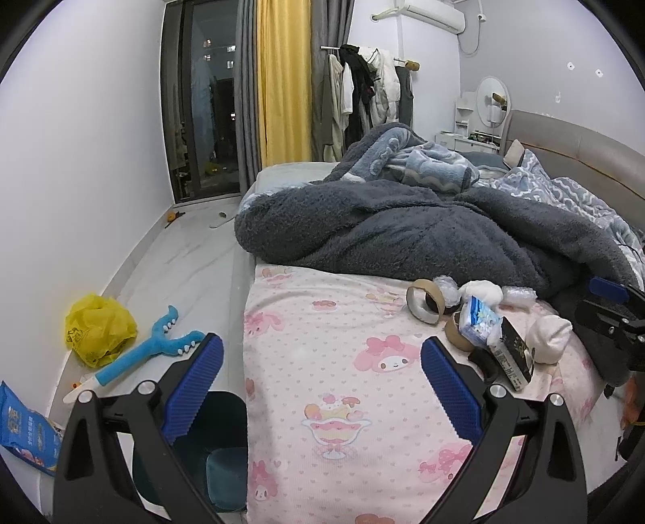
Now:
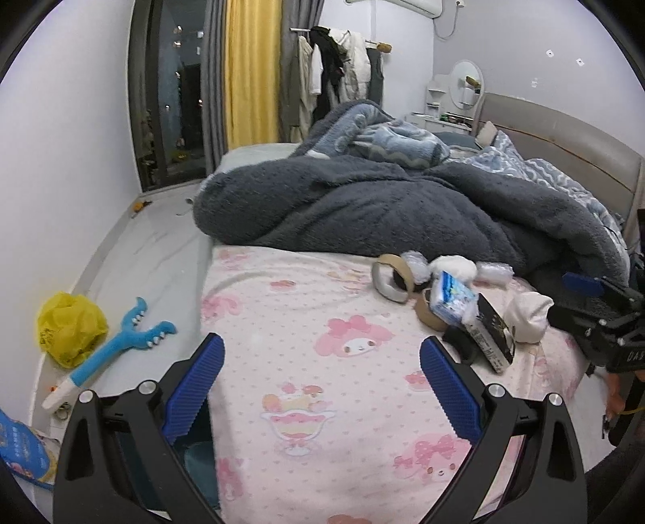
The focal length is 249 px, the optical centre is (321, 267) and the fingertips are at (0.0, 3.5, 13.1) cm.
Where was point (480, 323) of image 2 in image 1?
[503, 344]
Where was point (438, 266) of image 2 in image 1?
[467, 291]
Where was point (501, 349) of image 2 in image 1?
[520, 368]
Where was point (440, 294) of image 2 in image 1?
[468, 317]
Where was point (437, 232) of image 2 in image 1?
[467, 258]
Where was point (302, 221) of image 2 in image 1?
[343, 245]
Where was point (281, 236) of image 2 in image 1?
[322, 258]
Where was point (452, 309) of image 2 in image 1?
[478, 331]
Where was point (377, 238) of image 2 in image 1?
[411, 263]
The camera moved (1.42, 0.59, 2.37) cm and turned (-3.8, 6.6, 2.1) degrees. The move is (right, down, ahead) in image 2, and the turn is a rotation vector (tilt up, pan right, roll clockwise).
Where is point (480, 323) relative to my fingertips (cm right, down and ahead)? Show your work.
Same point in image 1: (503, 344)
Lens distortion: too large to triangulate
Estimated depth ~ 18.8 cm
Right of the camera ~ 14.4 cm
Down from the camera ~ 5.0 cm
From the fingertips = (right, down, depth) - fingertips = (14.4, 5.0, 18.8) - (0.0, 3.5, 13.1) = (14.4, 1.5, 5.7) cm
If I closed now, would that point be between the fingertips? no
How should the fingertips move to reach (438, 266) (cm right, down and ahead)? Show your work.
Same point in image 1: (467, 291)
Lens distortion: too large to triangulate
Estimated depth ~ 28.3 cm
Right of the camera ~ 14.5 cm
Down from the camera ~ -0.1 cm
From the fingertips = (right, down, depth) - fingertips = (14.5, -0.1, 28.3) - (0.0, 3.5, 13.1) = (14.5, -3.6, 15.2) cm
If I closed now, would that point be between the fingertips? no
